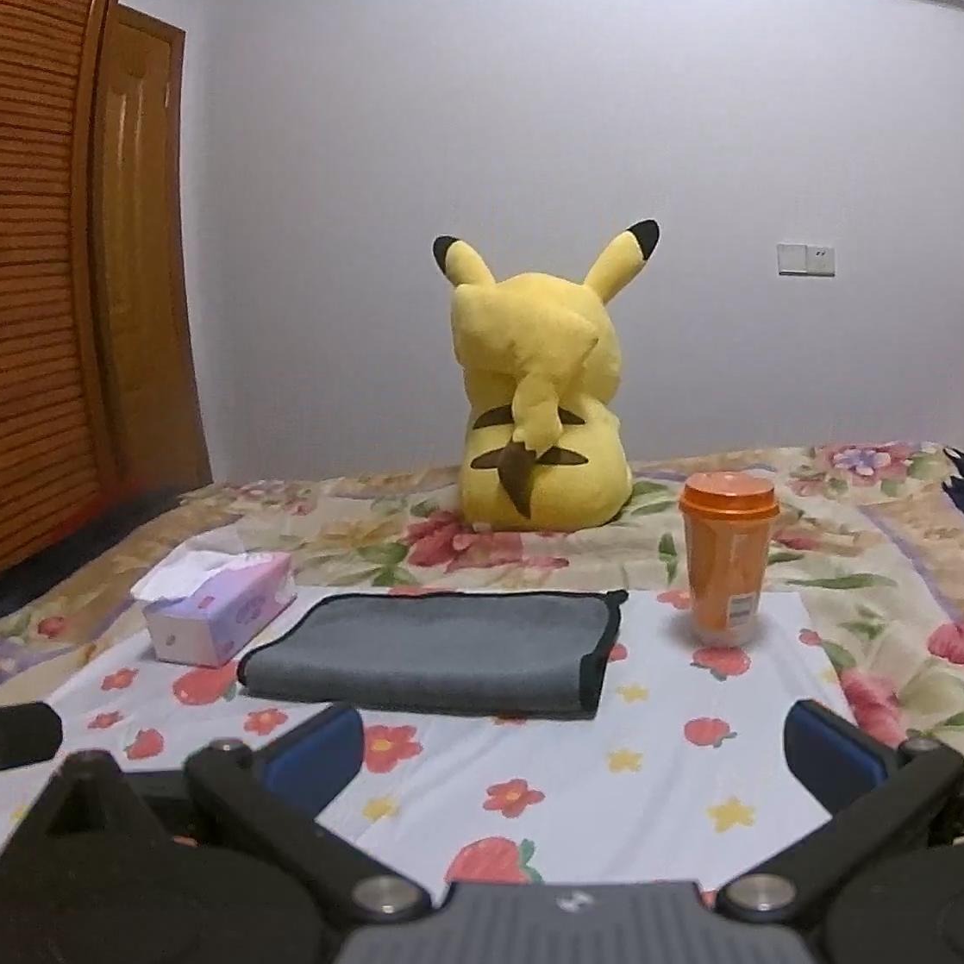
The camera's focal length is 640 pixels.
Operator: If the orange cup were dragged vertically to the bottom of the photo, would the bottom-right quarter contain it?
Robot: yes
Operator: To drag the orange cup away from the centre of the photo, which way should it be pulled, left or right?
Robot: right
